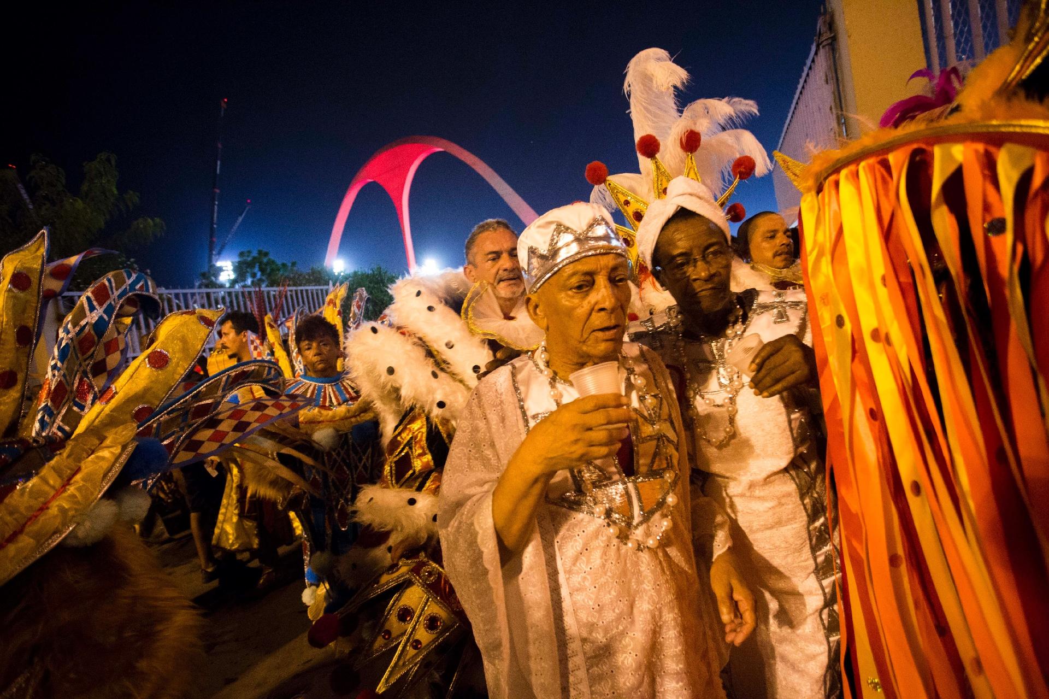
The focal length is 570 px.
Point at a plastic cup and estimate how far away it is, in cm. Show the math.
Pixel: (598, 381)
Endpoints: (570, 374), (622, 389)
Span in the image = sqrt((622 - 570)**2 + (389 - 374)**2) = 54 px
Actual span ~ 8.1 cm
Distance from the camera = focal length * actual span / span in the image = 570 * 8.1 / 54 = 85.5 cm
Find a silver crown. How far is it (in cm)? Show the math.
Pixel: (572, 249)
Endpoints: (528, 268), (615, 231)
Span in the image = sqrt((615 - 528)**2 + (268 - 231)**2) = 95 px
Actual span ~ 16.8 cm
Distance from the camera = focal length * actual span / span in the image = 570 * 16.8 / 95 = 100.8 cm
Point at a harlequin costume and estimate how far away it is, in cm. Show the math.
Pixel: (409, 483)
Endpoints: (387, 691), (437, 275)
Span in the image = sqrt((437 - 387)**2 + (691 - 275)**2) = 419 px
Actual span ~ 115.0 cm
Distance from the camera = focal length * actual span / span in the image = 570 * 115.0 / 419 = 156.4 cm
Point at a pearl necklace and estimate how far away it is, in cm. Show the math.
Pixel: (669, 500)
Endpoints: (544, 340), (658, 546)
Span in the image = sqrt((658 - 544)**2 + (546 - 340)**2) = 235 px
Actual span ~ 41.0 cm
Distance from the camera = focal length * actual span / span in the image = 570 * 41.0 / 235 = 99.4 cm
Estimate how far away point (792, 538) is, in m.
1.157
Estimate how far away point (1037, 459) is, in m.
0.690
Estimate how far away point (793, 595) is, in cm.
118.0
